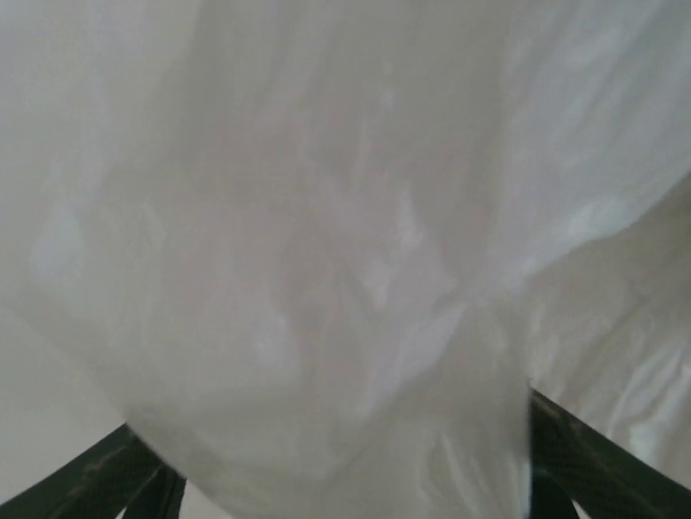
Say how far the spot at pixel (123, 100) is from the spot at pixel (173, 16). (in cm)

~5.3cm

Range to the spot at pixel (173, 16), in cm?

I'd say 23.5cm.

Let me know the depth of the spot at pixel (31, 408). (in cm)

It's 18.9cm away.

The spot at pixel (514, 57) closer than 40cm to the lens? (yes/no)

yes

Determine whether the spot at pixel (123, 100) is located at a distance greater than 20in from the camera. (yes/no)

no

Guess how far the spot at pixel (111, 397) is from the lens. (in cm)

19.9cm or so.

